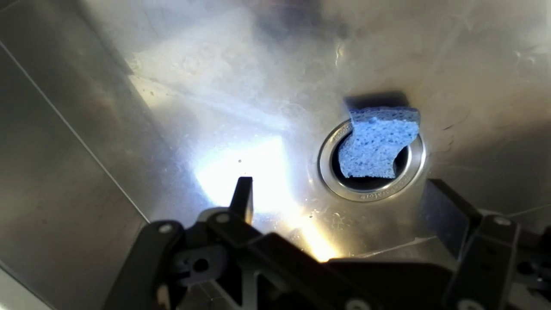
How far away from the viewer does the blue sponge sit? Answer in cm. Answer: 30.8 cm, roughly.
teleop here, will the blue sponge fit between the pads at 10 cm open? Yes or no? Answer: yes
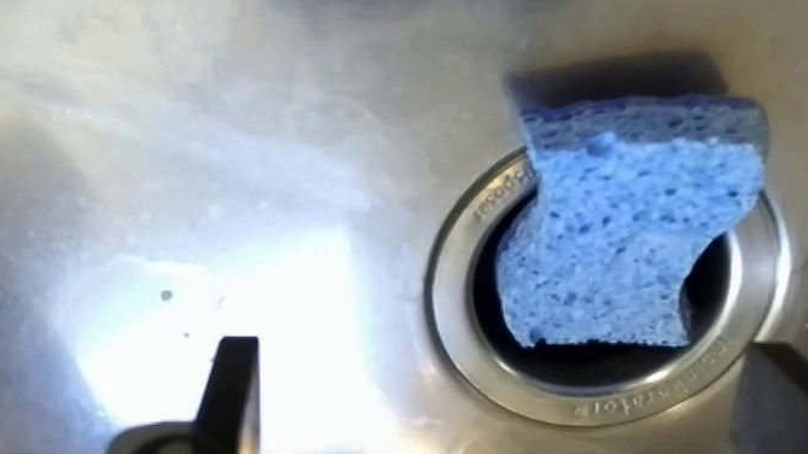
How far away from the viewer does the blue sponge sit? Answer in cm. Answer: 25.1 cm, roughly.
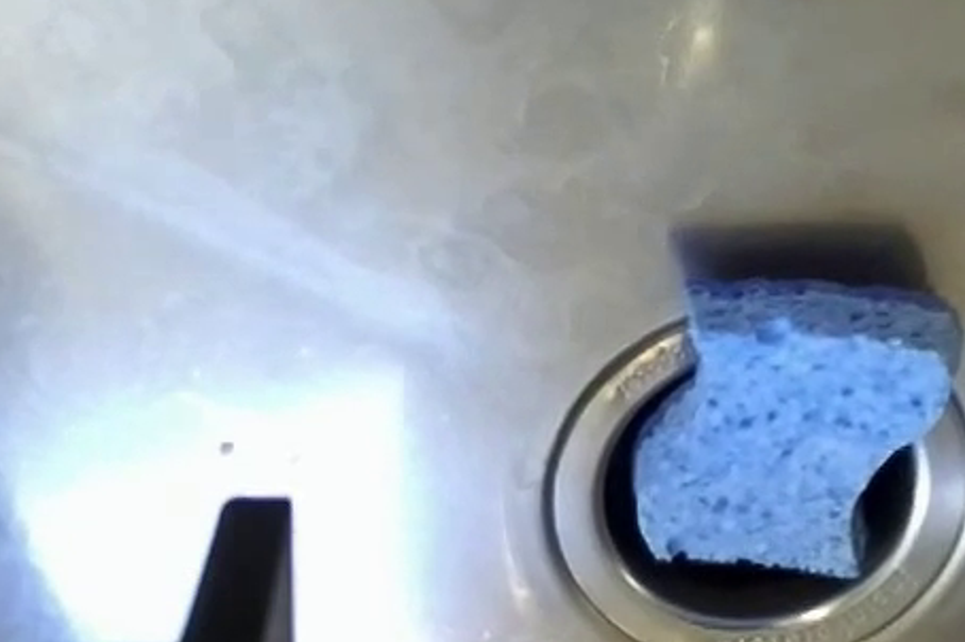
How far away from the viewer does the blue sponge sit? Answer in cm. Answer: 39.9 cm, roughly.
